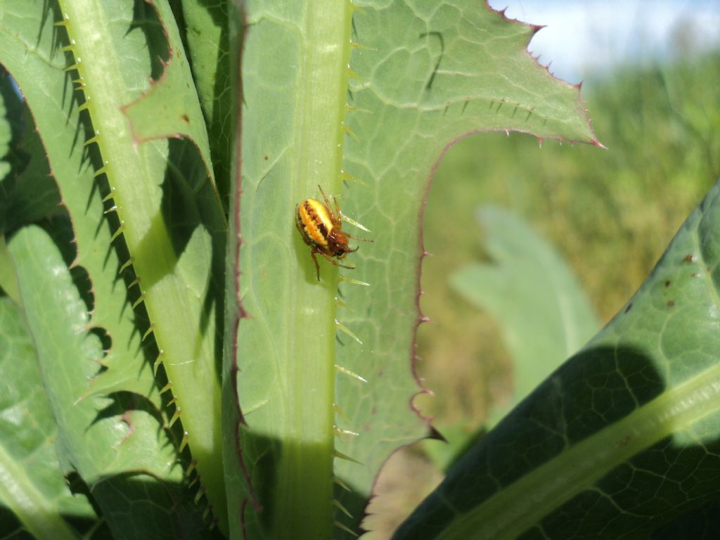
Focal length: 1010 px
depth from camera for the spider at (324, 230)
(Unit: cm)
Around 11.2cm.
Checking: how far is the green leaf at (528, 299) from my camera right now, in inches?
Around 9.7in.
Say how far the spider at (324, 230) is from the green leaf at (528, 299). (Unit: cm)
Around 14.3cm.
